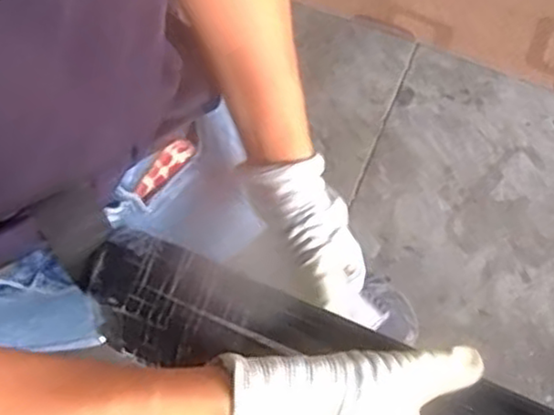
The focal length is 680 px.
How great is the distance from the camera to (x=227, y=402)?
313 mm

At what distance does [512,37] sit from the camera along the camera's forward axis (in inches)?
51.58

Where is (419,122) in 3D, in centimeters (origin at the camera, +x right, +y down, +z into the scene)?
(28.4, -16.7, 131.3)

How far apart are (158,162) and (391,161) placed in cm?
88.4

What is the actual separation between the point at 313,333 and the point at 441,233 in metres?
0.894

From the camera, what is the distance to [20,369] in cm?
30.9

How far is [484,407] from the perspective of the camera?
0.376m

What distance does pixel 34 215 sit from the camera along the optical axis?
1.265 feet

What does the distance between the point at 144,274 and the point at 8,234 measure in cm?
7.4

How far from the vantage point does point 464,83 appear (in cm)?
130.5

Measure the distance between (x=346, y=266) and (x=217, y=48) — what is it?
0.527 ft

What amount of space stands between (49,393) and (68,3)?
154 millimetres

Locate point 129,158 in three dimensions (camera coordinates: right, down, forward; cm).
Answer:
(-7.5, -2.6, 40.2)

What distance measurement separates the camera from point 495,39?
4.306 ft

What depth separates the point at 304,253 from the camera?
1.488 feet

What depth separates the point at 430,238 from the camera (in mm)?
1248

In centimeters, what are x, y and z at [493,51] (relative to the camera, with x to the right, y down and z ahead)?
(43.2, -31.3, 130.6)
